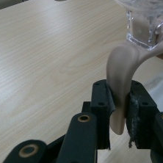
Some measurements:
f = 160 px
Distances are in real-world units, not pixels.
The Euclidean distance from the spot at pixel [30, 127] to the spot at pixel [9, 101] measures 0.049 m.
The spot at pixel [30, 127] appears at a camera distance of 0.162 m.
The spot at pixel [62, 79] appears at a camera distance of 0.204 m.
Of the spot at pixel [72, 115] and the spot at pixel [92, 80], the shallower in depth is the spot at pixel [72, 115].
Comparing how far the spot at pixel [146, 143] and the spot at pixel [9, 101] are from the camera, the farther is the spot at pixel [9, 101].
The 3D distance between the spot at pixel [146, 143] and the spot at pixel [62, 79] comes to 0.145 m.
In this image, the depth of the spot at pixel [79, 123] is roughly 0.065 m.
